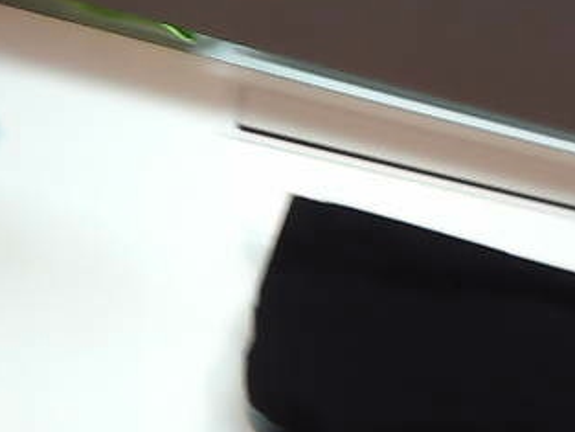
i need the depth for the point at x=230, y=199
54.7 centimetres

Tell me the distance between the camera and the point at x=245, y=284.
46.7 centimetres

Compute the norm of the vector from the point at x=230, y=324 to the point at x=414, y=296.
10.9 centimetres

How far from the point at x=230, y=199 is the point at x=518, y=164?
30.1 centimetres

Which is more close to camera, the point at x=518, y=164 or the point at x=230, y=324?
The point at x=230, y=324

Which one is deeper in the image, the point at x=210, y=407 or the point at x=414, y=296?
The point at x=414, y=296

From the point at x=245, y=284, how far is the point at x=212, y=263?
2.3 centimetres

